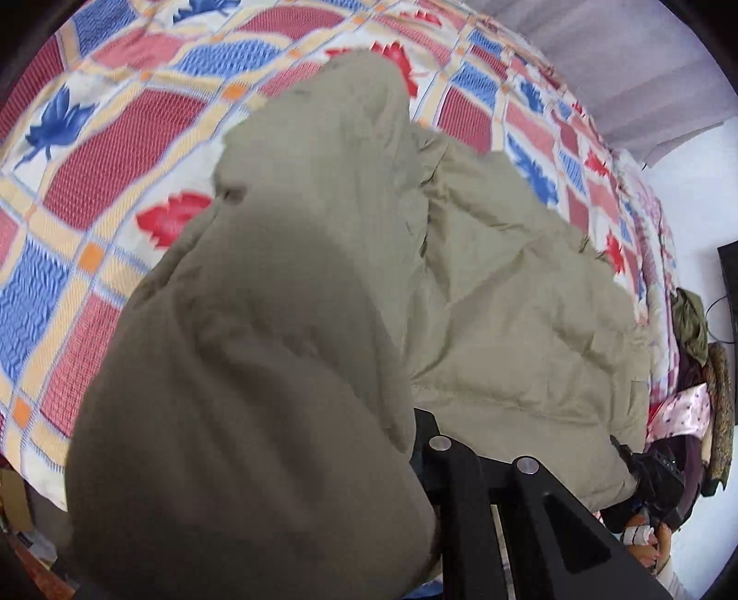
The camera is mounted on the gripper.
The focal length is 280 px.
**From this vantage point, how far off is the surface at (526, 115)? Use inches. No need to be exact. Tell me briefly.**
Looks like 17 inches.

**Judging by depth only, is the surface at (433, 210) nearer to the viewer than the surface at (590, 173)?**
yes

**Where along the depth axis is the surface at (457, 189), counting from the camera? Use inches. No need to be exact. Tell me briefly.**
Depth: 8 inches.

